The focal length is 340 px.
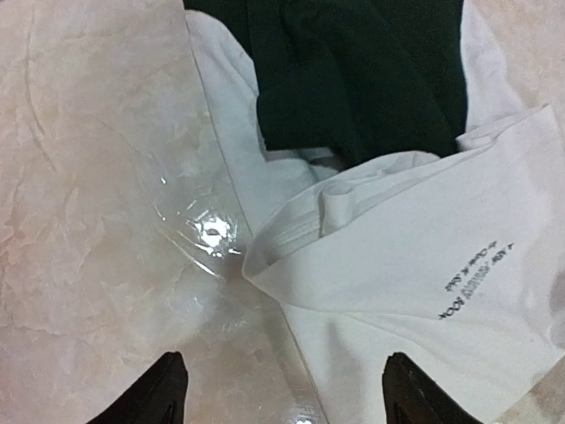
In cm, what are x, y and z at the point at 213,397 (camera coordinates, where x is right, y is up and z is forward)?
(-4.1, -11.2, 18.2)

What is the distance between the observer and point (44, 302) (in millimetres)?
172

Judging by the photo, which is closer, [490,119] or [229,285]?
[229,285]

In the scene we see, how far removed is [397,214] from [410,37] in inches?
5.55

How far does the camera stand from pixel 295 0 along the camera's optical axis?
19.6cm

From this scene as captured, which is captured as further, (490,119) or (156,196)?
(490,119)

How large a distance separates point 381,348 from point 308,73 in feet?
0.566

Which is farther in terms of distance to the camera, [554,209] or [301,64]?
[554,209]

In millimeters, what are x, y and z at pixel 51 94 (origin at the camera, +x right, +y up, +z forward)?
(-160, 79, 188)

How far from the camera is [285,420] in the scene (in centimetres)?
18.6

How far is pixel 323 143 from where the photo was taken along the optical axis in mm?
168

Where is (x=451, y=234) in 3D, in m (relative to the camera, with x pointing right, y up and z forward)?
(0.102, -0.014, 0.189)

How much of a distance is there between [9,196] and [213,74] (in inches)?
6.24

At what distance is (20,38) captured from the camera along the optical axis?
18.7 cm

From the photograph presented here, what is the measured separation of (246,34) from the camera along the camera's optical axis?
19.8 cm

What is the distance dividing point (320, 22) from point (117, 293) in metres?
0.211

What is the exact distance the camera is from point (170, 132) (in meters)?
0.198

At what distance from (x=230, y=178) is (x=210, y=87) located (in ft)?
0.185

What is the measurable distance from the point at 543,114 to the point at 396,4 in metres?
0.146

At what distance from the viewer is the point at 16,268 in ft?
0.562

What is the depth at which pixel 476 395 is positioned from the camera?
0.635ft
